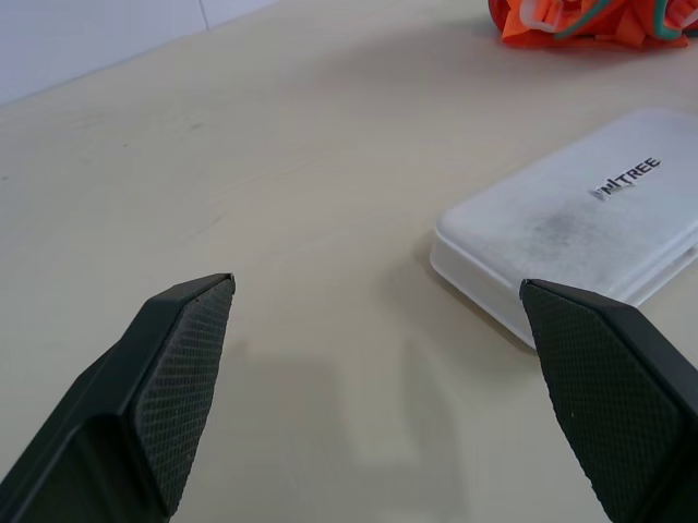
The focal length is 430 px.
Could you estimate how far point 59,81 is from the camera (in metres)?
0.438

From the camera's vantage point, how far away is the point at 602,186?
0.641 ft

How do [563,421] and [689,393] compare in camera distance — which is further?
[563,421]

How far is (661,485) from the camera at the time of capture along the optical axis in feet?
0.198

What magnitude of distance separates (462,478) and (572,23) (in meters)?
0.385

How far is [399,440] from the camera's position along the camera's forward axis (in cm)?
15.0

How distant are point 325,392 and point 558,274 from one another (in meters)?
0.099

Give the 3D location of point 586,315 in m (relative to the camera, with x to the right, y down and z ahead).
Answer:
(0.043, 0.009, 0.077)

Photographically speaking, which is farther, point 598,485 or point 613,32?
point 613,32

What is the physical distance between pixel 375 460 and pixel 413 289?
8.0 centimetres

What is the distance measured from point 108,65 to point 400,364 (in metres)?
0.481

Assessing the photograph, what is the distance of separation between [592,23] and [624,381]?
0.406 m

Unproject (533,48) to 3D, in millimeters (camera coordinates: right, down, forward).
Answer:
(175, -204, 403)

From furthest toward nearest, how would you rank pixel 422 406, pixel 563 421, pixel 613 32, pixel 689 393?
pixel 613 32 > pixel 422 406 > pixel 563 421 > pixel 689 393

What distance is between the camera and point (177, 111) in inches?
14.55

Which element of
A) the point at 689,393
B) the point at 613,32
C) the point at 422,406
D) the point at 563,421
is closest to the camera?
the point at 689,393

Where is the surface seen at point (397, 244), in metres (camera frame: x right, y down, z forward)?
(0.025, -0.010, 0.220)

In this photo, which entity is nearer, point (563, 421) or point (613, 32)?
point (563, 421)

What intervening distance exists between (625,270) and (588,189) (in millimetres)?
52

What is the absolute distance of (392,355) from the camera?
17.5cm

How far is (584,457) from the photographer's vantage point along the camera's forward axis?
0.077 m

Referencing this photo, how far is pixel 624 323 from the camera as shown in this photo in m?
0.072

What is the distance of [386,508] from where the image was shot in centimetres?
13.3
